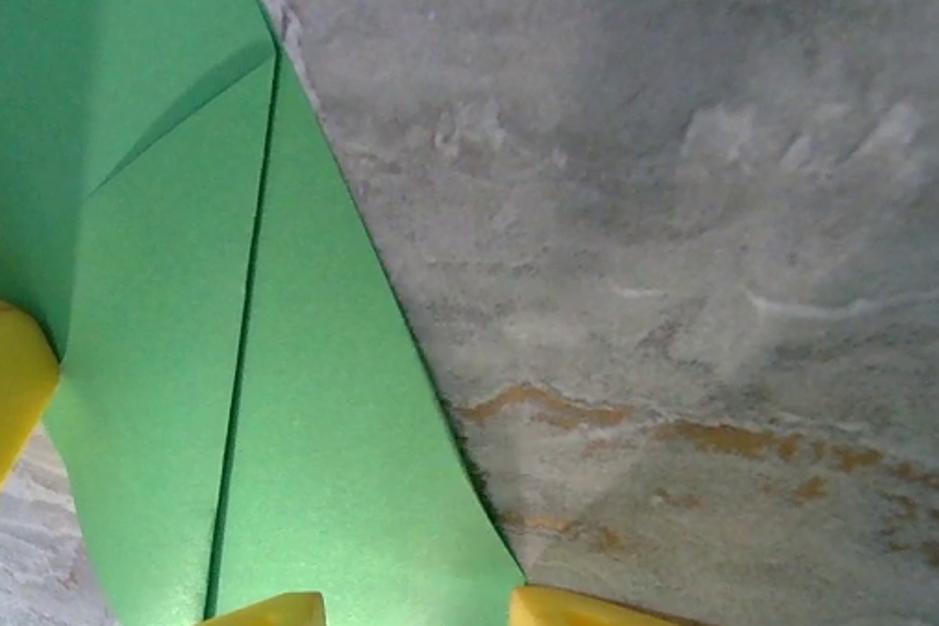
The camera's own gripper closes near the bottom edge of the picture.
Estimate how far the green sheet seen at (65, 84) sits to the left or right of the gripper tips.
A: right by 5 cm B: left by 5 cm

B

